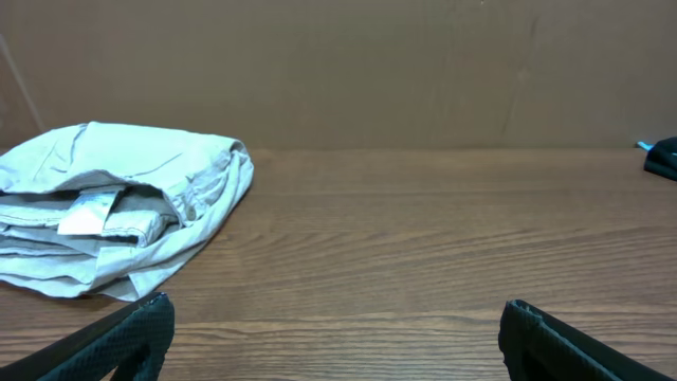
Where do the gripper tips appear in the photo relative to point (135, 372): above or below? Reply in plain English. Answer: In the photo, the gripper tips are above point (135, 372).
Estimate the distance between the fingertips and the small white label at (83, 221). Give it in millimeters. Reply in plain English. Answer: Straight-line range from the fingertips to the small white label at (83, 221): 344 millimeters.
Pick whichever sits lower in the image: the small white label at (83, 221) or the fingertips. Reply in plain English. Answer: In the image, the fingertips appear lower than the small white label at (83, 221).
